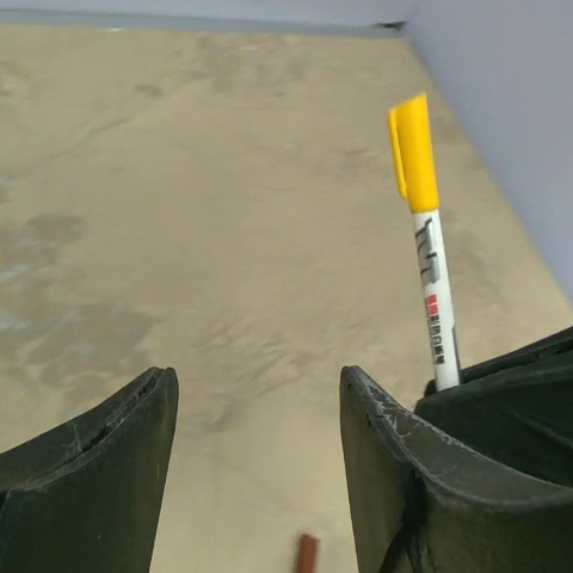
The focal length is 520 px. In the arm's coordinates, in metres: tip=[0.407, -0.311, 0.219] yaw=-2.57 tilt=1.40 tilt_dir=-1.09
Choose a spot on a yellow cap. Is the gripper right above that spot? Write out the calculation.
Yellow cap: pixel (408, 116)
Spot straight below the gripper: (119, 486)
Error right in the picture: about 0.038 m
Error up in the picture: about 0.089 m
Picture right, in the arm's axes = (cos(yaw), sin(yaw)) = (cos(-2.57), sin(-2.57)) = (-0.841, -0.541)
Picture up, in the arm's axes = (-sin(yaw), cos(yaw)) = (0.541, -0.841)
Move = error right * picture right + error up * picture up = 0.038 * (-0.841, -0.541) + 0.089 * (0.541, -0.841) = (0.016, -0.095) m
Goal = tip + move = (0.407, -0.311) + (0.016, -0.095) = (0.423, -0.406) m
Length of the move = sqrt(0.016^2 + (-0.095)^2) = 0.096 m
Lined up (within 0.02 m)? 0.096 >= 0.02, so no
